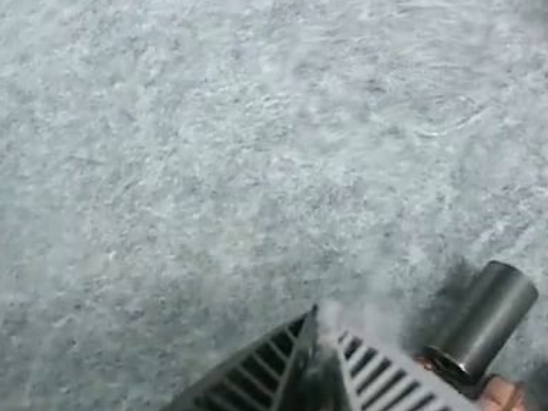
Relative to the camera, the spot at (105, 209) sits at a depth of 23 cm.
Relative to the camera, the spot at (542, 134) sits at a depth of 22 cm.
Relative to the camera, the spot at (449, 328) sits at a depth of 18 cm.
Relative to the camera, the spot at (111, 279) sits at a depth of 21 cm.
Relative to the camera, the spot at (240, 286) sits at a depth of 20 cm.
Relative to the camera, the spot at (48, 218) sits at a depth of 23 cm.
